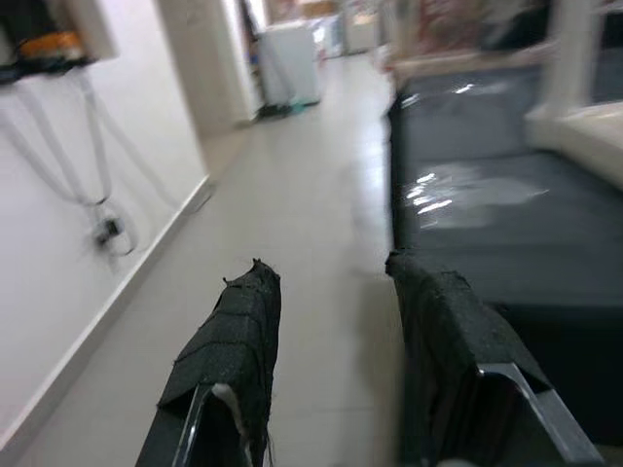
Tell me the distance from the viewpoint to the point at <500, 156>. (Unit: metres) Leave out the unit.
0.44
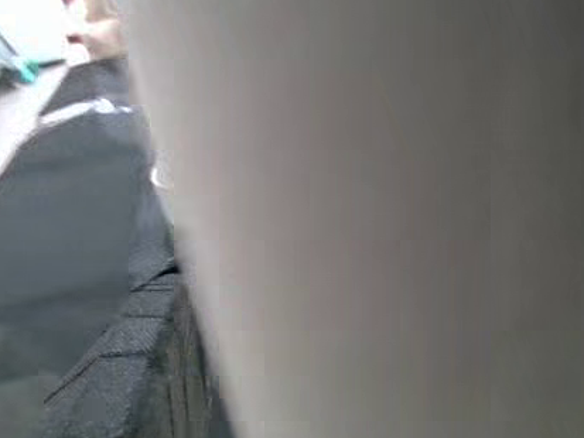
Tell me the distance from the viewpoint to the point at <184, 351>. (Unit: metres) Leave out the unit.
0.08
